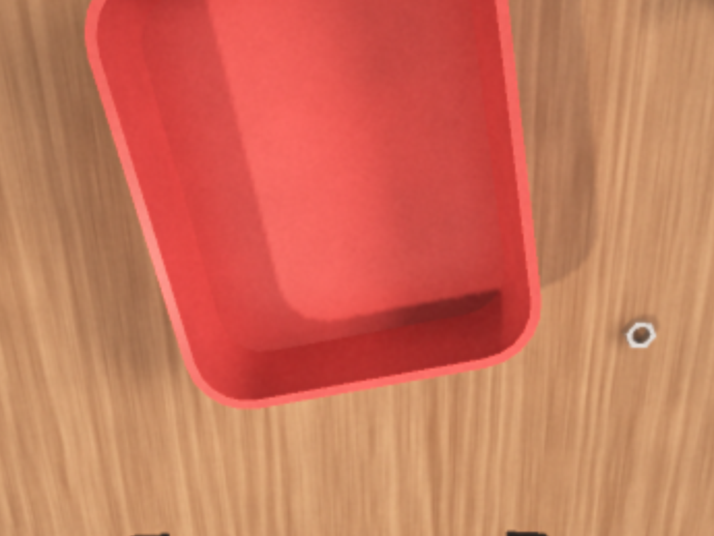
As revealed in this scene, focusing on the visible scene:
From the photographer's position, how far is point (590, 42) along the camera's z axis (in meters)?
0.33

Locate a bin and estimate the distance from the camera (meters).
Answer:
[325,150], 0.334 meters

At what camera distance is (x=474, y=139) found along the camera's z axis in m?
0.33

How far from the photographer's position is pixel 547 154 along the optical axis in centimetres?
33.7

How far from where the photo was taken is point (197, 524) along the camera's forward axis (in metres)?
0.39

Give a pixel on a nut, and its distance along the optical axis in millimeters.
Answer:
(640, 340), 358 millimeters

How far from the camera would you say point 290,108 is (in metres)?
0.33

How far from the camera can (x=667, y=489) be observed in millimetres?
384

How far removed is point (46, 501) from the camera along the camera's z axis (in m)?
0.39

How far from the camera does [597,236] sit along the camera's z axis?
0.35 m
